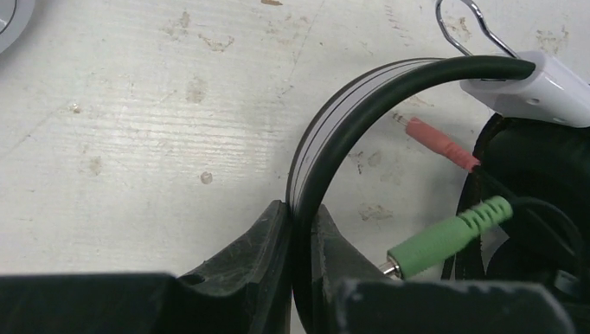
Q1. What's the depth to the spot at pixel (85, 208)?
[A] 29.6 centimeters
[B] 20.4 centimeters
A1. B

Q2. quick check: the spot at pixel (222, 265) or the spot at pixel (5, 163) closer to cam?
[A] the spot at pixel (222, 265)
[B] the spot at pixel (5, 163)
A2. A

Q3. I'd like the distance from the camera to the spot at pixel (552, 155).
[A] 47.1 centimeters
[B] 8.1 centimeters
[C] 26.2 centimeters
[D] 14.6 centimeters
A3. D

Q4. What's the distance to the spot at pixel (530, 185) from the camera position?
[A] 16.1 centimeters
[B] 10.9 centimeters
[C] 23.6 centimeters
A4. A

Q5. Judging from the image, how far is the spot at pixel (530, 185) from the spot at pixel (85, 208)?
[A] 22.1 centimeters
[B] 6.0 centimeters
[C] 9.2 centimeters
[D] 14.3 centimeters
A5. A

Q6. Tell me the distance from the camera to the spot at pixel (222, 28).
[A] 21.8 centimeters
[B] 5.4 centimeters
[C] 43.8 centimeters
[D] 10.8 centimeters
A6. A

Q7. depth from camera for the spot at pixel (20, 224)
[A] 98.1 centimeters
[B] 57.7 centimeters
[C] 19.9 centimeters
[D] 33.9 centimeters
A7. C

